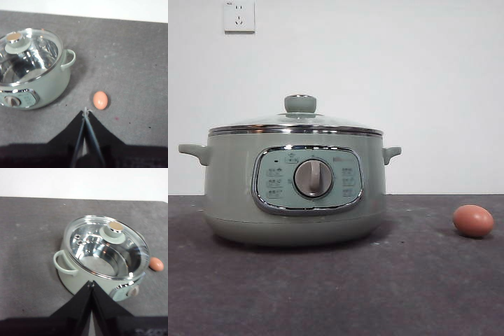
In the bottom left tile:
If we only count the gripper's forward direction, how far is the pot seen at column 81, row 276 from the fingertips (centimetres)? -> The fingertips would come level with the pot seen at column 81, row 276 after a forward move of 20.9 cm.
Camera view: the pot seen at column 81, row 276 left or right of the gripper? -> Relative to my fingers, the pot seen at column 81, row 276 is on my left.
